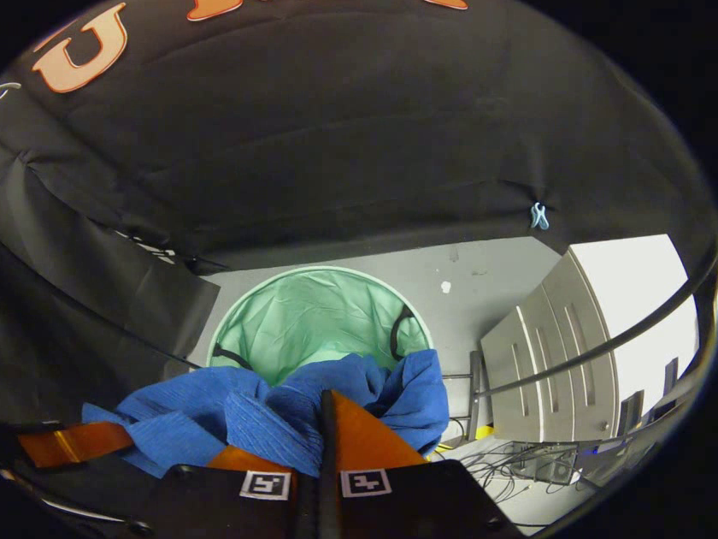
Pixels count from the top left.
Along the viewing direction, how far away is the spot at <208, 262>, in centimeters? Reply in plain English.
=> About 104.0 centimetres from the camera.
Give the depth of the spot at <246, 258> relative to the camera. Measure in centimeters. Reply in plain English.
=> 108.5 centimetres or so.
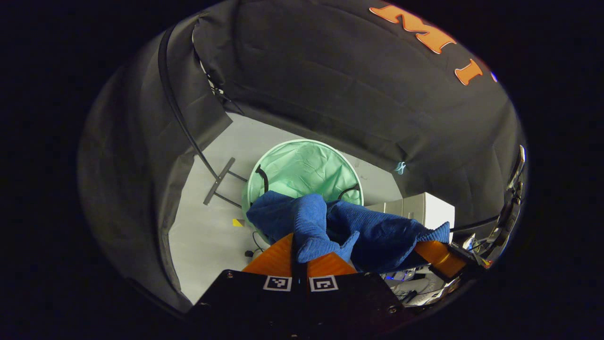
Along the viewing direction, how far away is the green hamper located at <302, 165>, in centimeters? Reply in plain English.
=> About 65.6 centimetres from the camera.
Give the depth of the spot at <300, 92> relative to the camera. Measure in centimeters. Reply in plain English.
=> 71.2 centimetres or so.
